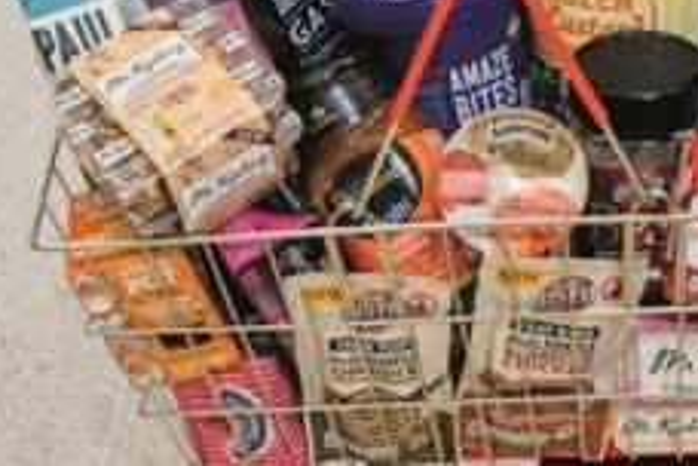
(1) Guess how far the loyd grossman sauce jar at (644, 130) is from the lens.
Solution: 0.942 meters.
